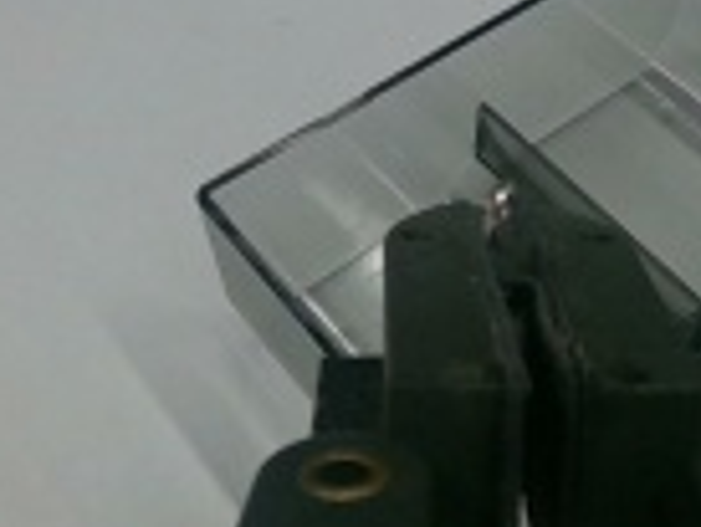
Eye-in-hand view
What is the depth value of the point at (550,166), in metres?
0.225 metres
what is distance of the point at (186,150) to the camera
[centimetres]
24.5 centimetres
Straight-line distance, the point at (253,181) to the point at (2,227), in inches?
3.0 inches
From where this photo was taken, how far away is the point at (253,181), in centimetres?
18.5 centimetres
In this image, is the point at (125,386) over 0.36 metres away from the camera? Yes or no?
no
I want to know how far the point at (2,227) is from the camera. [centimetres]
23.7 centimetres
